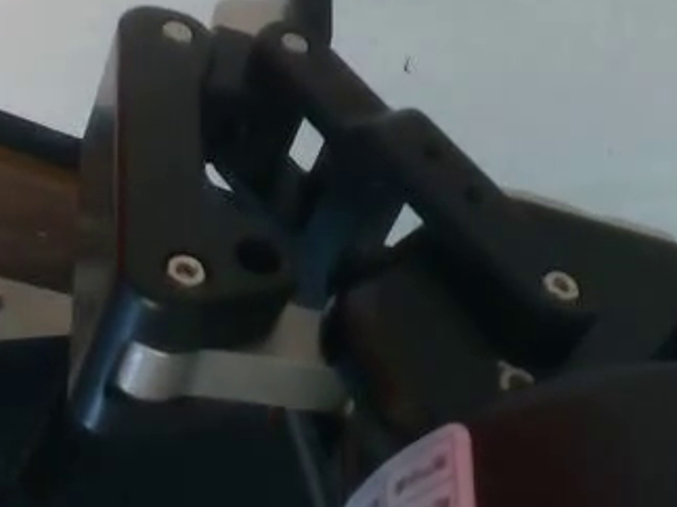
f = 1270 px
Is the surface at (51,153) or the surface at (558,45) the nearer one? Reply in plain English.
In the comparison between the surface at (51,153) and the surface at (558,45), the closer to the camera is the surface at (558,45).
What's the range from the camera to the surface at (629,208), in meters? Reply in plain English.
In camera coordinates, the surface at (629,208) has a depth of 0.684 m.
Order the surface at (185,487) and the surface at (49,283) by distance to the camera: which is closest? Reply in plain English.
The surface at (185,487) and the surface at (49,283) differ in depth, and the closer of them is the surface at (49,283).
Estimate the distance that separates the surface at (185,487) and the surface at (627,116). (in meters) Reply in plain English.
The distance from the surface at (185,487) to the surface at (627,116) is 1.062 m.
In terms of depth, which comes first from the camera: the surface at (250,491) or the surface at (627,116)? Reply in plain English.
Depth-wise, of the surface at (250,491) and the surface at (627,116), the nearer is the surface at (627,116).
